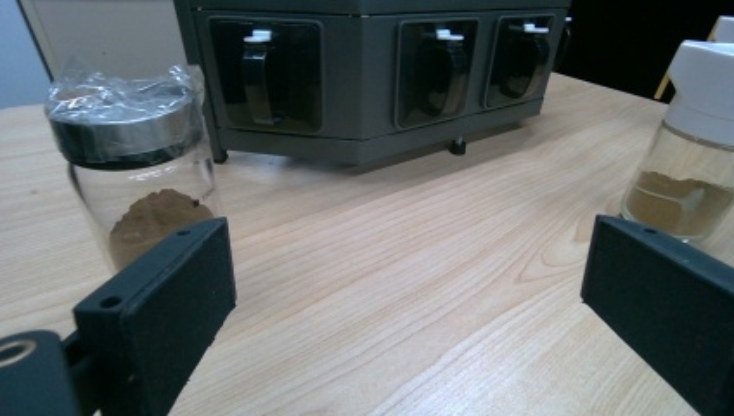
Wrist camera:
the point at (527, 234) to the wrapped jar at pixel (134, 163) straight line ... 26 centimetres
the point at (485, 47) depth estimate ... 35 centimetres
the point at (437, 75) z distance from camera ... 32 centimetres
